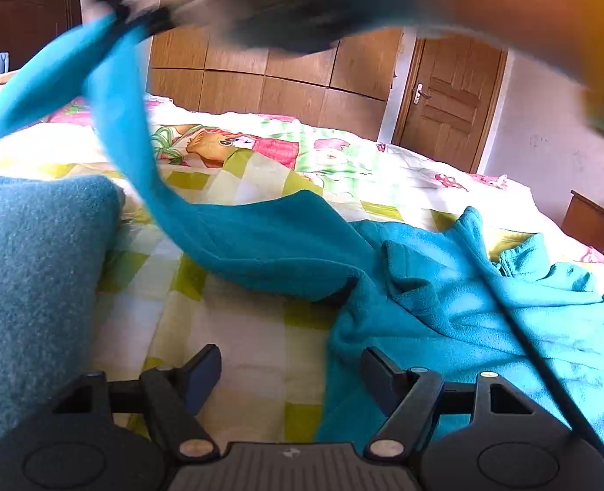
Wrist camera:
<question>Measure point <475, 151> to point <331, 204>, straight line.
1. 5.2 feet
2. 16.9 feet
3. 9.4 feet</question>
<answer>3. 9.4 feet</answer>
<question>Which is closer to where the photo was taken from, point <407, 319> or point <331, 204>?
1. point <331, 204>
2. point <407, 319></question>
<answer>2. point <407, 319></answer>
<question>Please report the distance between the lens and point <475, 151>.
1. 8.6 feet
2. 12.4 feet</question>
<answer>1. 8.6 feet</answer>
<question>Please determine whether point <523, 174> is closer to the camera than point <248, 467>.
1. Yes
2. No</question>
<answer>2. No</answer>
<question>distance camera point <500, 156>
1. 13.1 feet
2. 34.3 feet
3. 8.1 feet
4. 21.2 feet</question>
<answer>3. 8.1 feet</answer>
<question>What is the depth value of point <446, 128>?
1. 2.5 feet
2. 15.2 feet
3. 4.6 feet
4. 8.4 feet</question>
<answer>4. 8.4 feet</answer>
